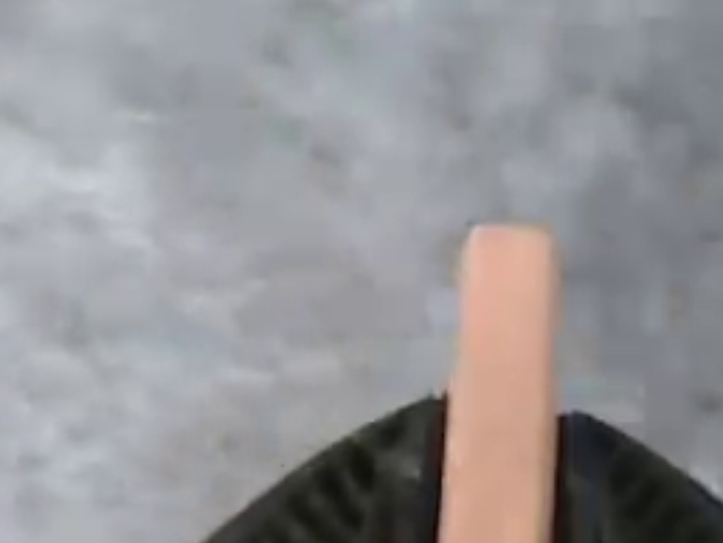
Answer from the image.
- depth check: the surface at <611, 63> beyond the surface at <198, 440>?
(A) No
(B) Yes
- (A)
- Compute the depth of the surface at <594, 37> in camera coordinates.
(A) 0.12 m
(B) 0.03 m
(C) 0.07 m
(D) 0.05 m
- (A)
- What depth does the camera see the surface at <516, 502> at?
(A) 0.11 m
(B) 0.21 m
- (A)
